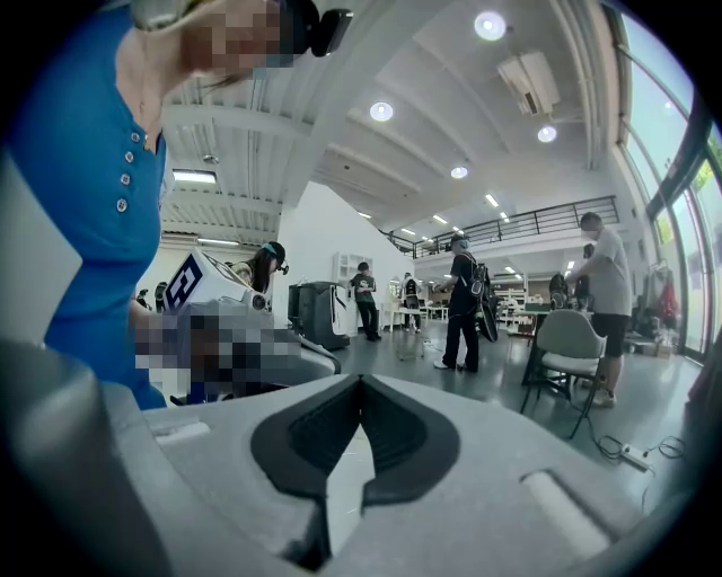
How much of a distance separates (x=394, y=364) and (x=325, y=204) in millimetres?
3671

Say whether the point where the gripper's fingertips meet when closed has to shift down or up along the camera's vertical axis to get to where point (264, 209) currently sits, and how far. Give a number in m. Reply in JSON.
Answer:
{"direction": "up", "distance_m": 1.589}

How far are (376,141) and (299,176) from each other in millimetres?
4366

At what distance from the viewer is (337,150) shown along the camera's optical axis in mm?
4774

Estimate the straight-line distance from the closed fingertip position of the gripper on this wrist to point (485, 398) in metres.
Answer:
1.725

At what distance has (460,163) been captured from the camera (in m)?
4.894

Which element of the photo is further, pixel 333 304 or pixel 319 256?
pixel 319 256

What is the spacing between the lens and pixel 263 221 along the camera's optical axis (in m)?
3.576

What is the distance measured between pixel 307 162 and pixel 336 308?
199.3cm

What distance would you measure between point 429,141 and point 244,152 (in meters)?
5.504

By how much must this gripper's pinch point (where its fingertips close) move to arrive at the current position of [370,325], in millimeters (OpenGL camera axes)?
(170, -678, -3430)

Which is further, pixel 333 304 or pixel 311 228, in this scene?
pixel 311 228

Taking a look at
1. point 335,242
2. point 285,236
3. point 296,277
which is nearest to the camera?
point 285,236

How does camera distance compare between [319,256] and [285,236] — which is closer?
[285,236]

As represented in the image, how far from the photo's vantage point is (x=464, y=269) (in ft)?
5.648

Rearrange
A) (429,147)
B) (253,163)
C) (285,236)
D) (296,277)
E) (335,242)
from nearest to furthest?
(253,163) → (285,236) → (296,277) → (335,242) → (429,147)

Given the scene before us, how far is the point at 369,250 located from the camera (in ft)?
14.550

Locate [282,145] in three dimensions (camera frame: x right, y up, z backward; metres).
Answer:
(-0.954, 1.723, -1.547)

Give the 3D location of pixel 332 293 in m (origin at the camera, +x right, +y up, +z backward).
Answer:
(-0.457, -0.046, -2.510)

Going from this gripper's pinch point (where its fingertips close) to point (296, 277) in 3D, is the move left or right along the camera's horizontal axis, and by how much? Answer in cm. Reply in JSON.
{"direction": "left", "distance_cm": 130.6}

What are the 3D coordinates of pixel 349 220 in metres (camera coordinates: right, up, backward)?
(-0.348, 1.789, -4.129)

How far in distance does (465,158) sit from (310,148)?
610.7 centimetres

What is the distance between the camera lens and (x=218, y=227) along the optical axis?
11.623 ft

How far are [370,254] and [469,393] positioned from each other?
3.795 m

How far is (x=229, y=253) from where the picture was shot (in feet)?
13.686

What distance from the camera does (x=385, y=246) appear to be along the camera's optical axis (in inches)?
188.57

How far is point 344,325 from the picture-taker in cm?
262.6
